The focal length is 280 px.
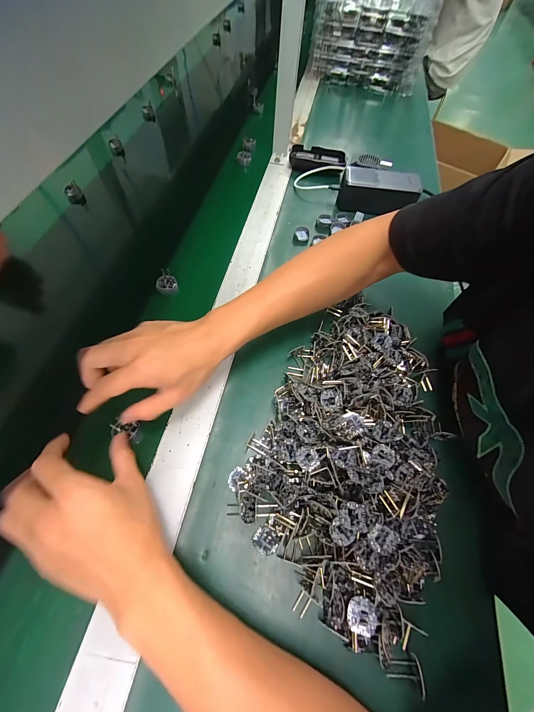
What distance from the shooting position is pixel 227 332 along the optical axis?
288mm

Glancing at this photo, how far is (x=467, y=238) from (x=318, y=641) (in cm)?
38.0

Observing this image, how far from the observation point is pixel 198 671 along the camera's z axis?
0.185 metres

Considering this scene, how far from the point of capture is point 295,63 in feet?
1.678

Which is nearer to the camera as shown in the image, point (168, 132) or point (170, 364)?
point (170, 364)

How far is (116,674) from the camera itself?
0.223m

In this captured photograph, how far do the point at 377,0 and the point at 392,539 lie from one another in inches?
42.33

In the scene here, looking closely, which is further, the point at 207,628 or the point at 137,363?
the point at 137,363

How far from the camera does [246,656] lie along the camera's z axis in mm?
193

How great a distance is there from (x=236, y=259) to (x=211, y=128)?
0.961 m

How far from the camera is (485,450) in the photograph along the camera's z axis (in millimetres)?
264

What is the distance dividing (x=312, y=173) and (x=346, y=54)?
47.4 centimetres

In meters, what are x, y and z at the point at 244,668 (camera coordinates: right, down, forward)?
(-0.015, 0.203, 0.184)

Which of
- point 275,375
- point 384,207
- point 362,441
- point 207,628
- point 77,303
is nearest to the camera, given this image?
point 207,628

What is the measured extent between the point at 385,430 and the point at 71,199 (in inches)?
24.43

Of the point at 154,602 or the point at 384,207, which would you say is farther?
the point at 384,207

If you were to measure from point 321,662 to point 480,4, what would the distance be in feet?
7.081

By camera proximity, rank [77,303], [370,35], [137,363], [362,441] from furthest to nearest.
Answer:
[77,303] > [370,35] > [362,441] > [137,363]

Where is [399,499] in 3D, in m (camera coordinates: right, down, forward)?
(0.131, 0.142, 0.281)

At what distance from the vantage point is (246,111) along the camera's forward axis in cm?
105.9

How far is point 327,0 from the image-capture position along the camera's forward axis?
65.8 cm

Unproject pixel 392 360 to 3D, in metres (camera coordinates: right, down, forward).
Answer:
(0.155, 0.005, 0.350)

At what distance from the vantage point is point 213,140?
1115 mm
